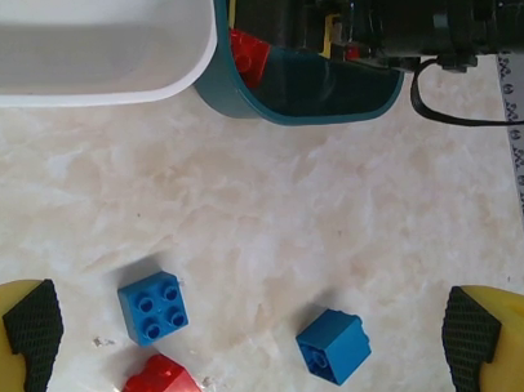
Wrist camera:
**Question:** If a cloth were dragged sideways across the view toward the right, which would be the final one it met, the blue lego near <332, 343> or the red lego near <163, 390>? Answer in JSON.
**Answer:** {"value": "the blue lego"}

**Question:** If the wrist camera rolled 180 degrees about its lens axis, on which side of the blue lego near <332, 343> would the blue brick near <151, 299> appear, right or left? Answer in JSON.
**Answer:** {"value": "right"}

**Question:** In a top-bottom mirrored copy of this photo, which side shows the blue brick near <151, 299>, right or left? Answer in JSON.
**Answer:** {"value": "left"}

